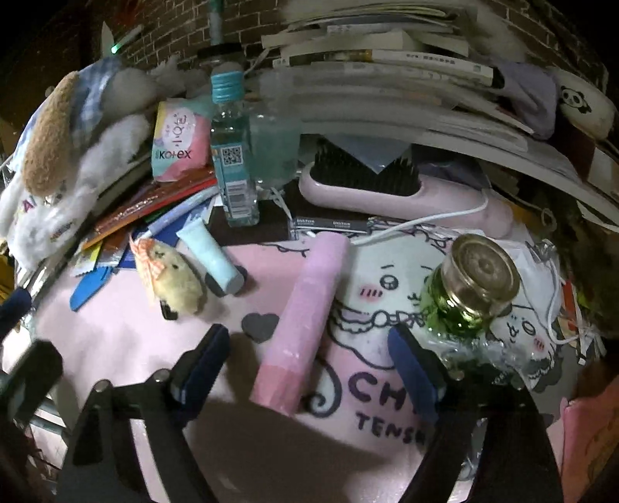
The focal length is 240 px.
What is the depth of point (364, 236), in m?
0.171
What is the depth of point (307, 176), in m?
0.175
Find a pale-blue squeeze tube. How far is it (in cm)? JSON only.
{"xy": [211, 257], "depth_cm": 14.3}
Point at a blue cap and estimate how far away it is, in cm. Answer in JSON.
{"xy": [228, 87], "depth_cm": 10.7}
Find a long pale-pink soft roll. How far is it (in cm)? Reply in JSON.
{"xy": [306, 313], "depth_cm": 11.9}
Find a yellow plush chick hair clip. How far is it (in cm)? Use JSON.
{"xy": [172, 281], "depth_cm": 11.5}
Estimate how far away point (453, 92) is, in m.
0.140
